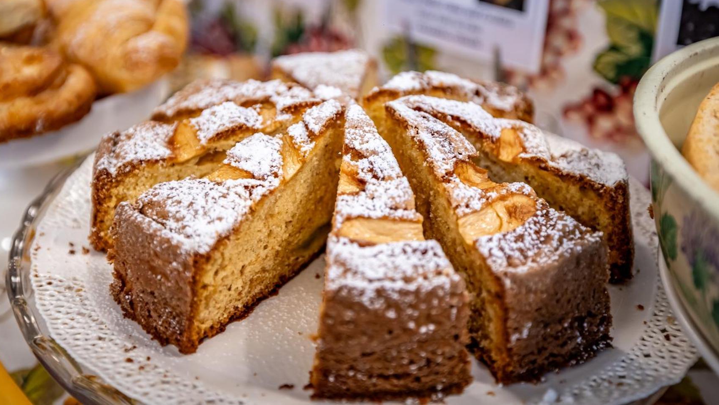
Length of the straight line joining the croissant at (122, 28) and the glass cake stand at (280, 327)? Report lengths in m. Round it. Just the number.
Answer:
0.22
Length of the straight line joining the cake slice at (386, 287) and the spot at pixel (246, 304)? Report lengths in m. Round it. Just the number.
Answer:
0.09
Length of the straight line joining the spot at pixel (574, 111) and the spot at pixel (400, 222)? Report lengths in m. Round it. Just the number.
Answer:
0.20
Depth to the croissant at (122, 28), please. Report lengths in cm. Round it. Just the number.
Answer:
63
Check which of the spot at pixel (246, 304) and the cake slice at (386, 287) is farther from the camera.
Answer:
spot at pixel (246, 304)
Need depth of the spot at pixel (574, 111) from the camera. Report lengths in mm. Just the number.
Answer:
618
